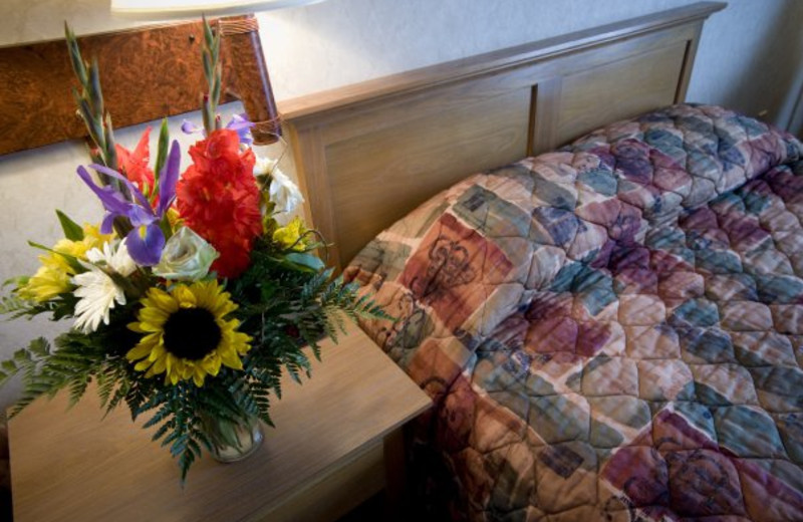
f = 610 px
what depth is the purple iris at 139,208 at
I need it in centimeters. No need to be exact. Tell me briefly.
Answer:
The purple iris at 139,208 is at a depth of 75 cm.
what depth is the sunflower at 188,333 at
I need it in centimeters. No need to be exact. Tell me briefly.
Answer:
The sunflower at 188,333 is at a depth of 82 cm.
what depth is the white chrysanthemum at 100,285 at
I need it in centimeters. No need to be exact. Tell me briefly.
Answer:
The white chrysanthemum at 100,285 is at a depth of 79 cm.
what depth is the point at 53,447 at
I need it in centimeters. No need to be exact. Tell me briefly.
Answer:
The point at 53,447 is at a depth of 115 cm.
